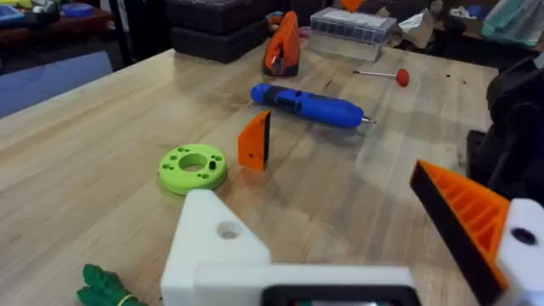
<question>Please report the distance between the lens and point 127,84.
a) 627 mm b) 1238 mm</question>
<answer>a)</answer>
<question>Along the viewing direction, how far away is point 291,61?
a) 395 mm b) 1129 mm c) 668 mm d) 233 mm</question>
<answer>c)</answer>
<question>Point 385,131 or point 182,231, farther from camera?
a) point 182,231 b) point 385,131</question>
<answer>b)</answer>
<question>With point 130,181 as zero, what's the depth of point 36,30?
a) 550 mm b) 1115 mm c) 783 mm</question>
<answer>c)</answer>
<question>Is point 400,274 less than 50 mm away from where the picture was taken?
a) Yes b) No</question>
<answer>b)</answer>
